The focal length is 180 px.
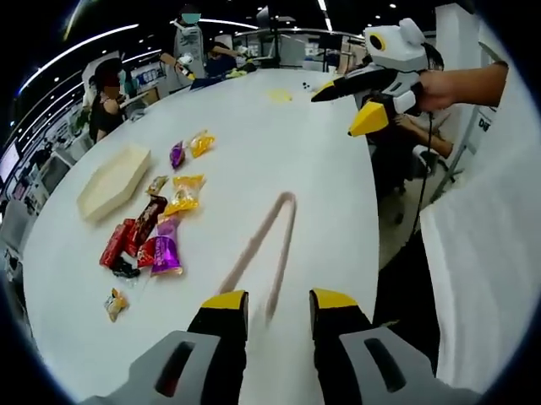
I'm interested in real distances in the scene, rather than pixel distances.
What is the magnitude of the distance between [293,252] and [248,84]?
902 mm

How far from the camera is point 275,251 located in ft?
0.588

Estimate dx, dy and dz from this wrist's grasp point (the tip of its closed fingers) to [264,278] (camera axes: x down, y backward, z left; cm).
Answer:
(1.7, -3.6, 0.8)

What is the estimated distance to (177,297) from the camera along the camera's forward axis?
14.4cm

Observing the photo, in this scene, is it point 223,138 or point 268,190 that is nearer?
point 268,190

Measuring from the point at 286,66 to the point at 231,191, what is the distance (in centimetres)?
585.6

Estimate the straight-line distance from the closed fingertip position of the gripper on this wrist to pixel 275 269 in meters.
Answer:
0.043

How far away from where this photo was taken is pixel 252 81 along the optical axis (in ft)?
2.744

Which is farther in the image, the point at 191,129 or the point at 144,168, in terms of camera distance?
the point at 191,129

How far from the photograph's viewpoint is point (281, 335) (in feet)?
0.409

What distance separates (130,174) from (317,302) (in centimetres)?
39.2

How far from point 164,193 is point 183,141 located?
0.177m

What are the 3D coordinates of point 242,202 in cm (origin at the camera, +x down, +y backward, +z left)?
(-0.7, -22.4, 4.2)

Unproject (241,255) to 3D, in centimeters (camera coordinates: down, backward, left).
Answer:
(4.9, -17.5, 3.5)

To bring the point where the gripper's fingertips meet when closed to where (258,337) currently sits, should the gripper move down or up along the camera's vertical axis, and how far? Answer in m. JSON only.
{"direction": "down", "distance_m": 0.061}

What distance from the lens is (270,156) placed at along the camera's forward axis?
289 millimetres

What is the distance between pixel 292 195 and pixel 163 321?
212 millimetres

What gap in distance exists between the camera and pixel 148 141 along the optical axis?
0.387 m

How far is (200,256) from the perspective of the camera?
175 mm

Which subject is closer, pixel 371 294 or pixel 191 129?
pixel 371 294

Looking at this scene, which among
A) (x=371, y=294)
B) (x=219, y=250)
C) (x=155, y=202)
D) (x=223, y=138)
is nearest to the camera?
(x=371, y=294)

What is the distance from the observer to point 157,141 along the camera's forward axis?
0.375m

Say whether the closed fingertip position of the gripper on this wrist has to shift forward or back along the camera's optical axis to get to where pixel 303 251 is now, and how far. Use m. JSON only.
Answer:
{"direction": "forward", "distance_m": 0.054}

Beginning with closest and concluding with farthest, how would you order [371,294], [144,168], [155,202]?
[371,294] → [155,202] → [144,168]

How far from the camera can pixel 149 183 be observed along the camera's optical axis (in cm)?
26.0

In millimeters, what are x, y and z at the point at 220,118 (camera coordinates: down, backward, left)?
(-241, -426, 149)

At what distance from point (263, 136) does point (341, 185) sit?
0.618 ft
